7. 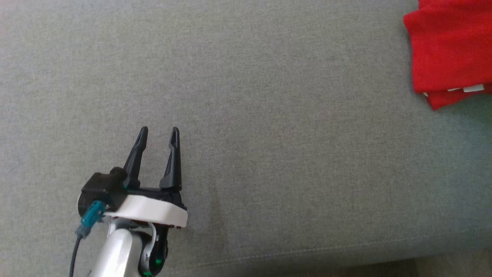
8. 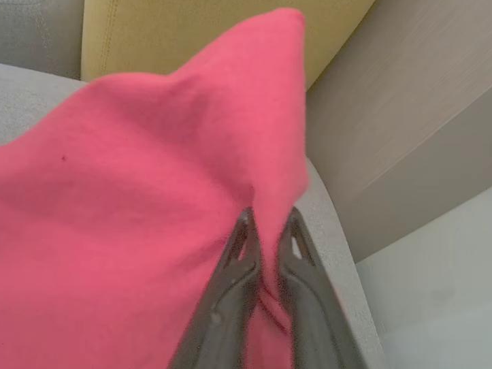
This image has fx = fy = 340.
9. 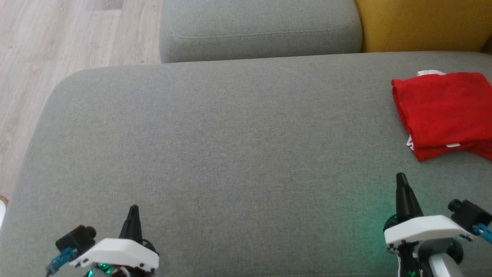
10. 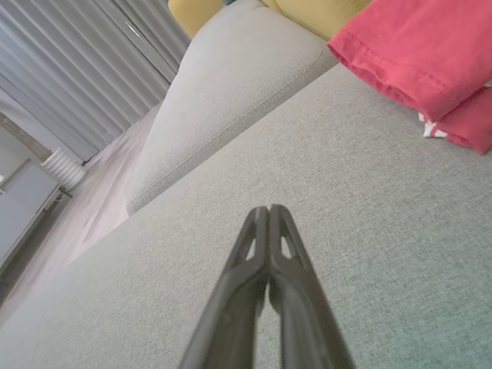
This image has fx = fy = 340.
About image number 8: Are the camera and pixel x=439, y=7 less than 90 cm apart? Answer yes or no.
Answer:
Yes
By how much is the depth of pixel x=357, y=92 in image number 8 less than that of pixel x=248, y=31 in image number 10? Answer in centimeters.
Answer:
62.5 cm
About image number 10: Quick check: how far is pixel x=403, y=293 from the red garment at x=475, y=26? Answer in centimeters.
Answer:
Around 15.7 cm
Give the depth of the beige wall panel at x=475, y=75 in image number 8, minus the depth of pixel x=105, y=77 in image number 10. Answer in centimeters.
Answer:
-348.0 cm
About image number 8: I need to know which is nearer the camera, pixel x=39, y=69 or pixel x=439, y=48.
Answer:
Pixel x=439, y=48
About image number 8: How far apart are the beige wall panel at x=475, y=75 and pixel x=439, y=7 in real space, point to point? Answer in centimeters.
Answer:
Around 9.8 cm
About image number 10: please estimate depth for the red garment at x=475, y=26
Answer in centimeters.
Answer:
Around 18.4 cm
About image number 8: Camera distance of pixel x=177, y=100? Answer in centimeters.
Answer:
Around 11.3 cm
